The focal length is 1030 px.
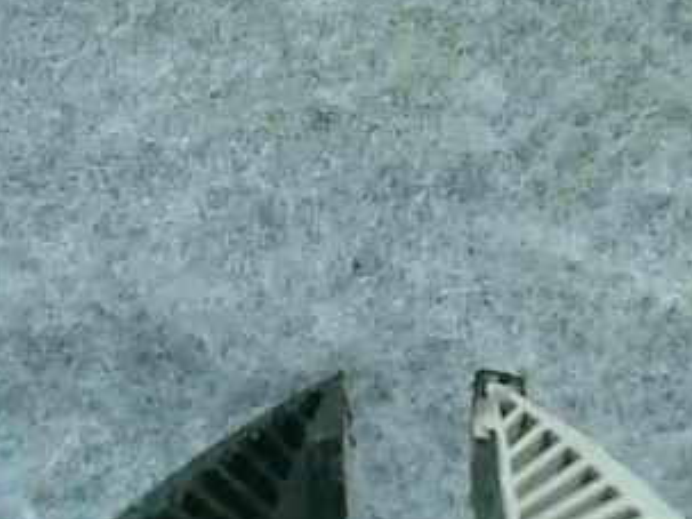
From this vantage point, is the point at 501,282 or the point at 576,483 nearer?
the point at 576,483

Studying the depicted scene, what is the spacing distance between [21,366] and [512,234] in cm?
7.3

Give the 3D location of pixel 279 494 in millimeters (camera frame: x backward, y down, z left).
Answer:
(-112, 25, 7)

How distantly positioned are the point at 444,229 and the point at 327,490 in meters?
0.042

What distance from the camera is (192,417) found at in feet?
0.473

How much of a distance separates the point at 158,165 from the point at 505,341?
0.188 ft

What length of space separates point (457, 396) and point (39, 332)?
6.1 cm

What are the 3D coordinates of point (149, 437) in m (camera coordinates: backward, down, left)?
(-0.144, 0.025, 0.027)

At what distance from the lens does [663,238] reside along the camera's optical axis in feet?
0.462

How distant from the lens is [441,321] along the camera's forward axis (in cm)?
14.3

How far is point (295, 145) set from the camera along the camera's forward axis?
152 millimetres

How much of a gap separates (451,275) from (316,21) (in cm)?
4.4

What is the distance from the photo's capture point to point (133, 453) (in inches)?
5.68

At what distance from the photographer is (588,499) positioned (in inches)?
4.12

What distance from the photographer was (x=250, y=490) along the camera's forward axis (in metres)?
0.114

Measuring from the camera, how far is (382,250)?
0.480 feet

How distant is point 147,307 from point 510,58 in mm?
64

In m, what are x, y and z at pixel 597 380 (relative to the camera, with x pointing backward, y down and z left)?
(-0.137, 0.016, -0.034)

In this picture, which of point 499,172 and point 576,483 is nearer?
point 576,483

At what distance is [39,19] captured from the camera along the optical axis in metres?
0.163
